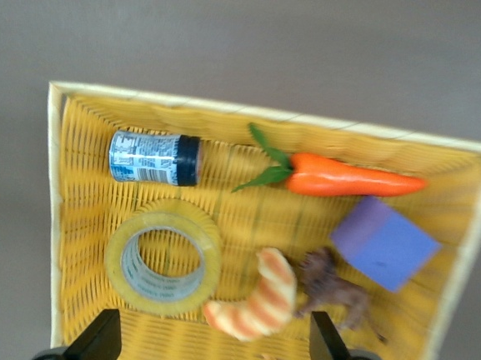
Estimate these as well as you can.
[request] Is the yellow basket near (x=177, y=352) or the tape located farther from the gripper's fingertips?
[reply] The yellow basket.
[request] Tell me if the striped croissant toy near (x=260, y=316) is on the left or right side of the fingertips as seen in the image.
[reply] Right.
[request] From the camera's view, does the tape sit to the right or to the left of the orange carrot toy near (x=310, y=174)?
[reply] Left.
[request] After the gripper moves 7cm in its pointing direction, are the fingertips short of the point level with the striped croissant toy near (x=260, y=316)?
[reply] Yes.
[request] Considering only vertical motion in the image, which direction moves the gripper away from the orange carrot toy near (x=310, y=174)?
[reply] Down.
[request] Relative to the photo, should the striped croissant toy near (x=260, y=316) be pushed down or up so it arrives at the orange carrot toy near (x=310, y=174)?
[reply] Up.
